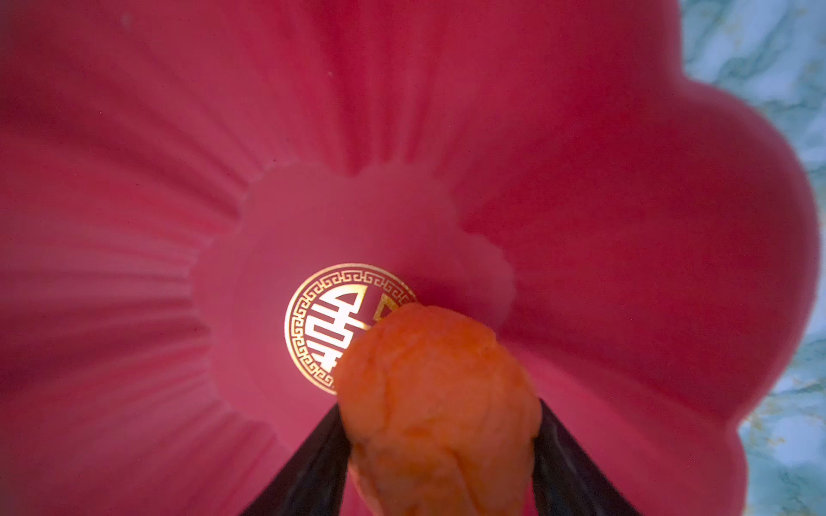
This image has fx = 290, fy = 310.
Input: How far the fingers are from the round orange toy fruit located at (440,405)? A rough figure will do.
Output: About 3 centimeters
